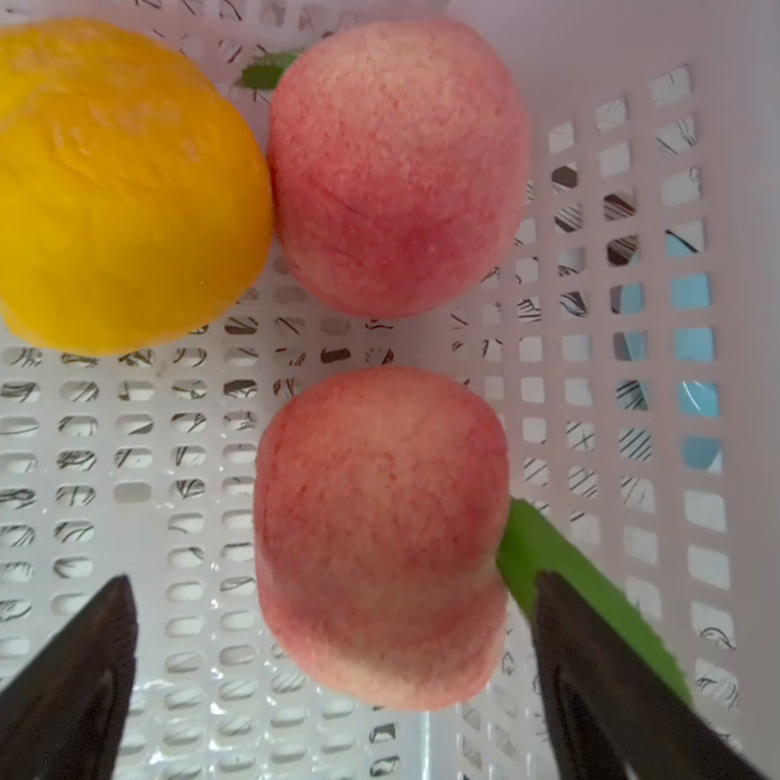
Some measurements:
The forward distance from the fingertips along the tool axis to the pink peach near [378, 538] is 1.2 cm.
